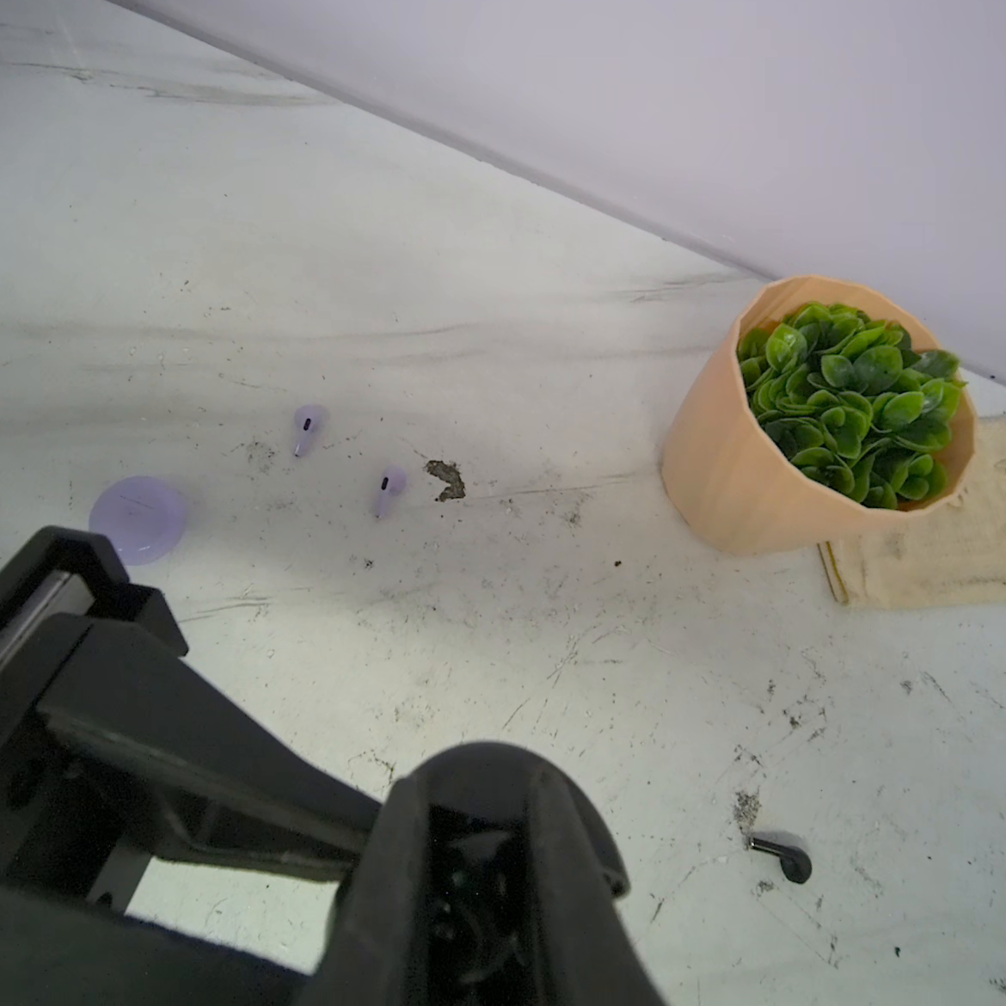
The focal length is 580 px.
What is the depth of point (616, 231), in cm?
49.2
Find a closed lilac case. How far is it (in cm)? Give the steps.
Pixel: (138, 515)
Edge pixels: (109, 487), (172, 548)
Apparent size = √((172 − 109)² + (548 − 487)²) = 88 px
Physical size ≈ 4.9 cm
Depth = focal length × physical size / apparent size = 580 × 4.9 / 88 = 32.3 cm
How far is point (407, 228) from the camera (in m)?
0.465
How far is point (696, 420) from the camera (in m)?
0.342
